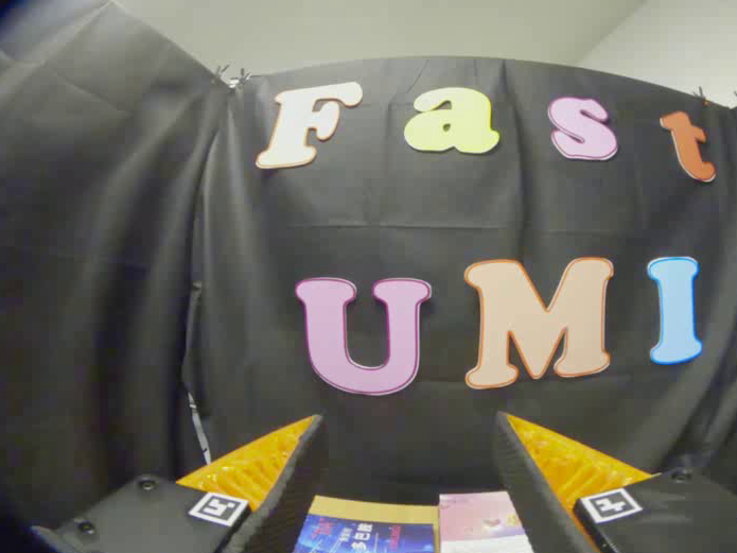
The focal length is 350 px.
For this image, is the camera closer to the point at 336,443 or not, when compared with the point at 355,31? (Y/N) Y
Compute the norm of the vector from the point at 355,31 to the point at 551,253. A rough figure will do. about 1784 mm
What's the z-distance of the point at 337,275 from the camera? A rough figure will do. about 823 mm
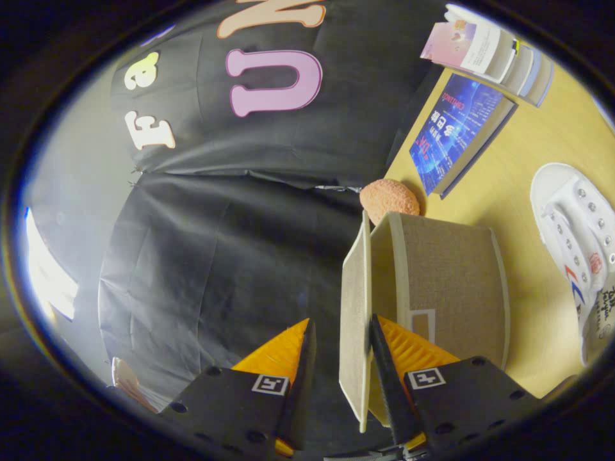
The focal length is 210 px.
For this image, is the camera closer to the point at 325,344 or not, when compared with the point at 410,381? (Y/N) N
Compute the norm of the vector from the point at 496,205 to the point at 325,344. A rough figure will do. about 630 mm
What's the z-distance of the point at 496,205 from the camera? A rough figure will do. about 198 mm
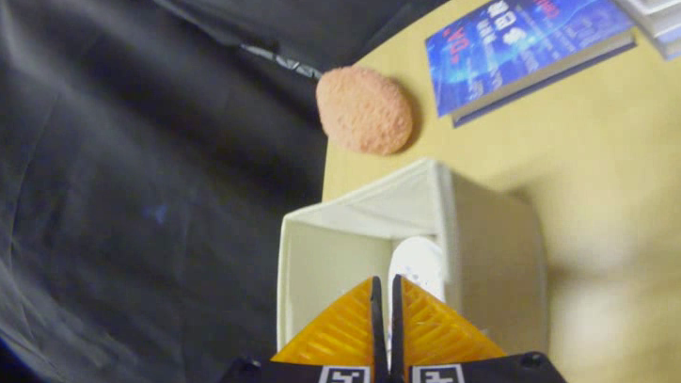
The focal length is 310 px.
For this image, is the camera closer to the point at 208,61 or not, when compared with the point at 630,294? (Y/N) N
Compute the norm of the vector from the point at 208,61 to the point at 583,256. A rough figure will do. about 787 mm
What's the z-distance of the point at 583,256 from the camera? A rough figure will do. about 215 mm
